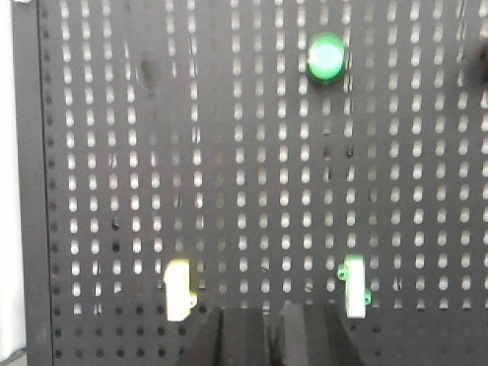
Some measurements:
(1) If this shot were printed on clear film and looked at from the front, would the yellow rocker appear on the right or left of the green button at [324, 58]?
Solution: left
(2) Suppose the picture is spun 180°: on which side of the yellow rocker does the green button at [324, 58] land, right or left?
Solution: left
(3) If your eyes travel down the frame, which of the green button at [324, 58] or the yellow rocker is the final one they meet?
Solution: the yellow rocker
